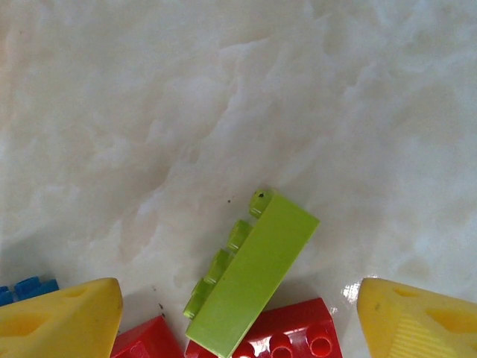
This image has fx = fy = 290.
Prompt: Which side of the gripper, from the camera's view, would an incorrect description put the blue brick near (26, 286) on, left or right?
Response: right

Prompt: Reading the picture as a north-up map, is the red brick near (298, 339) further south than the lime green brick near (253, 277)?
Response: yes

Prompt: If the lime green brick near (253, 277) and the blue brick near (26, 286) were swept leftward together in the camera's view, which of the lime green brick near (253, 277) or the blue brick near (26, 286) would be at the back, liable to be bumped from behind?
Response: the lime green brick

